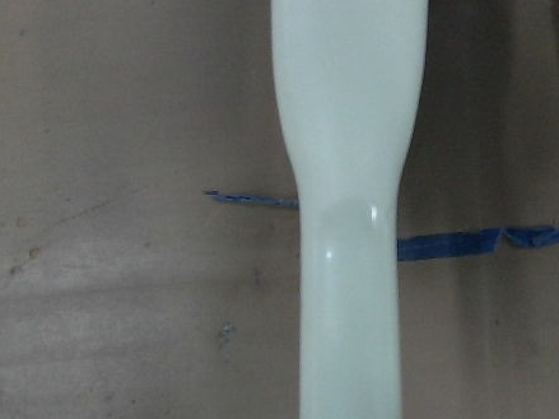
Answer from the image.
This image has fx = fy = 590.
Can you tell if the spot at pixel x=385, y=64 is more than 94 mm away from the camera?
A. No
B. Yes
B
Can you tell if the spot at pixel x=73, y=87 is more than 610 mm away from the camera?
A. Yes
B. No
B
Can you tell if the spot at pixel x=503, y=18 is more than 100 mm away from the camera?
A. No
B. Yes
B
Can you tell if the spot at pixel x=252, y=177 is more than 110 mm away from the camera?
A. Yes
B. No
A
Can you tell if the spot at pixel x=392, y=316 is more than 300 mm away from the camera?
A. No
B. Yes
A
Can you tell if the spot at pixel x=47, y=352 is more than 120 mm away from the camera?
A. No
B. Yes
B
